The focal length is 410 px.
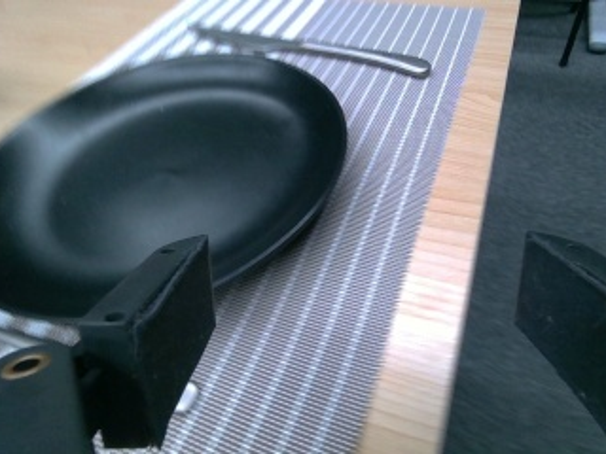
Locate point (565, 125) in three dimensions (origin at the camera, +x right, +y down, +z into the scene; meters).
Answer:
(0.790, -0.306, 1.180)

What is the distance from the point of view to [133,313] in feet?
0.218

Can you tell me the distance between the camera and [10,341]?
0.198 m

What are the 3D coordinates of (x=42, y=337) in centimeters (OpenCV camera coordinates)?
(-12.1, 5.2, 20.0)

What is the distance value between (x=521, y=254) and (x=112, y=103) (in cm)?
91.5

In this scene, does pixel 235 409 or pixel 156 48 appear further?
pixel 156 48

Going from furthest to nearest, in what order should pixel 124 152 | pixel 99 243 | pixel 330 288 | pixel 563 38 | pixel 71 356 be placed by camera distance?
1. pixel 563 38
2. pixel 124 152
3. pixel 99 243
4. pixel 330 288
5. pixel 71 356

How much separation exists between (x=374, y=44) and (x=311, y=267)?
0.222 m

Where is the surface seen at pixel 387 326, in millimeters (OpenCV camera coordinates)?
(37, 44, 179)

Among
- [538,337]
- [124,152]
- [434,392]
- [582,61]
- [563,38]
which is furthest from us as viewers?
[563,38]

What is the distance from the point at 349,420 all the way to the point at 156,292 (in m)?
0.113

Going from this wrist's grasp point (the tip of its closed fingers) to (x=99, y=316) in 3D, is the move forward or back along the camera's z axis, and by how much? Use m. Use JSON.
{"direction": "back", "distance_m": 0.046}

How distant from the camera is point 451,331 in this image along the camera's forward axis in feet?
0.568

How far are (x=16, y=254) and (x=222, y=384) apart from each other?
0.435 feet

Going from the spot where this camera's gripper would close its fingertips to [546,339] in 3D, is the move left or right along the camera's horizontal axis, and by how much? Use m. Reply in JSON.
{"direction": "right", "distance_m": 0.034}

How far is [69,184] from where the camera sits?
0.257 meters

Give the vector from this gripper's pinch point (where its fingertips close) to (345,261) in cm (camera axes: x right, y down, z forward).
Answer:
(0.5, 1.1, 9.2)

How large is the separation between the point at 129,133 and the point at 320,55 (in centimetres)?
15.8

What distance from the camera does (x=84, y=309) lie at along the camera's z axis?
0.611ft

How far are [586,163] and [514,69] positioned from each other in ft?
1.661

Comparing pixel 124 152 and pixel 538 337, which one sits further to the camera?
pixel 124 152

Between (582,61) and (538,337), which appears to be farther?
(582,61)

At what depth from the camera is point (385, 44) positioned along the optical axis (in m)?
0.334

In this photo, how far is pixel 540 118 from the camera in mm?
1215

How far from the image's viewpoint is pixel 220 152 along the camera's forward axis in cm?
25.9

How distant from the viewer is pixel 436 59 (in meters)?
0.310

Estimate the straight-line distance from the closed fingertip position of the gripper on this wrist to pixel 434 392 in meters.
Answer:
0.083
